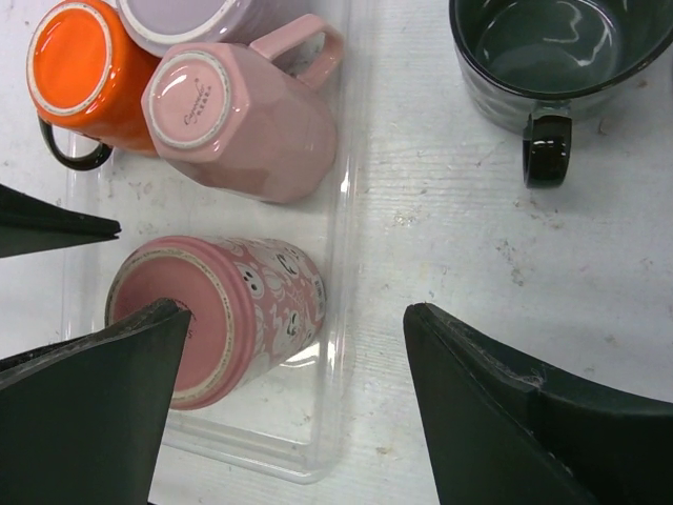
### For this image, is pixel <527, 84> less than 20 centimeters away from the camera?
nope

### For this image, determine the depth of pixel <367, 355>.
30.7 centimeters

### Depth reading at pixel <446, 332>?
11.4 centimeters

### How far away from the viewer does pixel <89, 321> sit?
37.8 centimeters

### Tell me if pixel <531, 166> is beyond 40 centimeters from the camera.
nope

